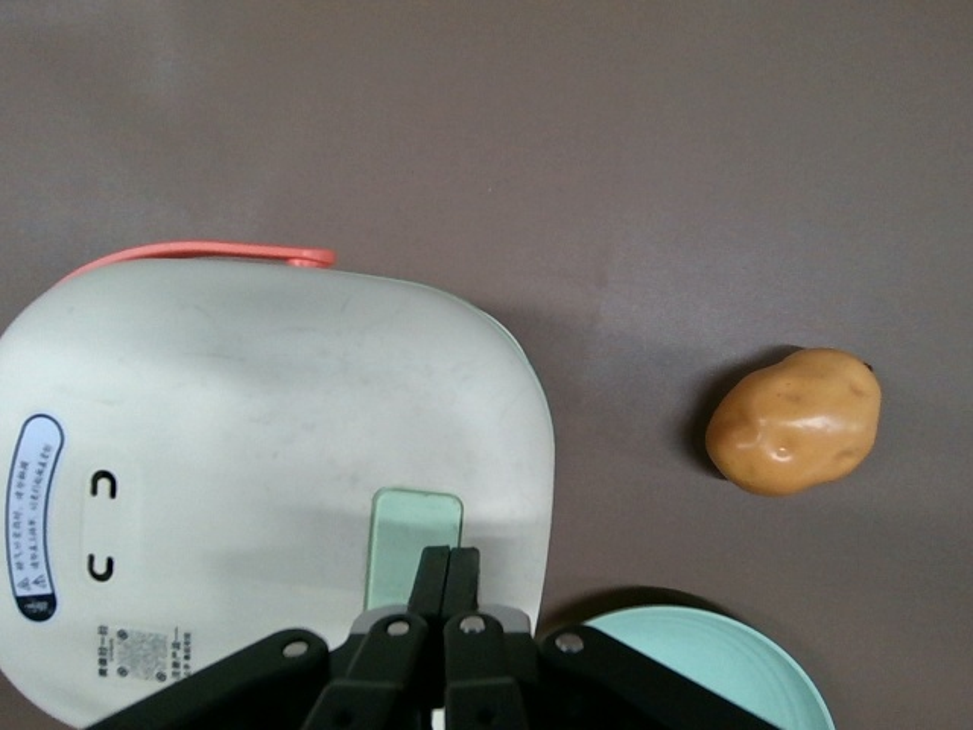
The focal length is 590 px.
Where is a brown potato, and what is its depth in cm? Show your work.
Position in the image: (794, 420)
Edge pixels: (714, 464), (879, 386)
Apparent size = √((879 − 714)² + (464 − 386)²) = 183 px
Real size ≈ 9.0 cm
Distance from the camera = focal length × real size ÷ apparent size = 590 × 9.0 ÷ 183 = 29.0 cm
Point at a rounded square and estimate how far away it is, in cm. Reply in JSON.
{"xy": [415, 531], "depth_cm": 16.7}
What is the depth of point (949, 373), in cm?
33.4
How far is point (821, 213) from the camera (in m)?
0.332
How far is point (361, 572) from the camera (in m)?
0.168
